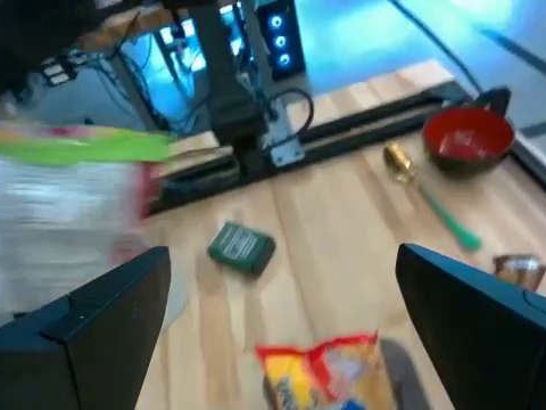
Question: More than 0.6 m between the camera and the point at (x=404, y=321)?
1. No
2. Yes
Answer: 1.

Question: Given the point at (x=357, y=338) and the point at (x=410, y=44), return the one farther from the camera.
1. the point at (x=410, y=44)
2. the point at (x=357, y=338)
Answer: 1.

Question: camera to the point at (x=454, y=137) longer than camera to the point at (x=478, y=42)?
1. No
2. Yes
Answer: 1.

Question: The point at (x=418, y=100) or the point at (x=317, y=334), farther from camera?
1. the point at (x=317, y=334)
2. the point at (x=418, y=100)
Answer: 2.

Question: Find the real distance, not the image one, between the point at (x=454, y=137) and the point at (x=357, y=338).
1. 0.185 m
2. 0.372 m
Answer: 2.

